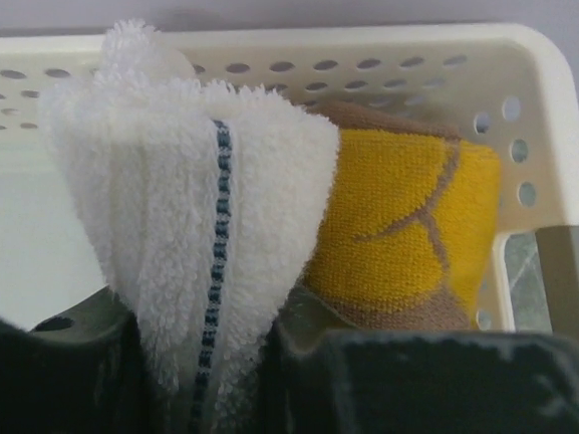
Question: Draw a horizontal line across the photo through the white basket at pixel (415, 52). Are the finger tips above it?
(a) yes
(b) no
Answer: b

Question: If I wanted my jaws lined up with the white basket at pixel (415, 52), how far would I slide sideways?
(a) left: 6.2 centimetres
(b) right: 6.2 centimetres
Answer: b

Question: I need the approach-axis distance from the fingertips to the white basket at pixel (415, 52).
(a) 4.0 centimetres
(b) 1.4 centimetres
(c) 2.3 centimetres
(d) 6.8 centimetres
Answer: a

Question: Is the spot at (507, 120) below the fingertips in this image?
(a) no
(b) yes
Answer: a

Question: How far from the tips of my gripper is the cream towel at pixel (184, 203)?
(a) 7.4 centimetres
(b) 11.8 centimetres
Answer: a

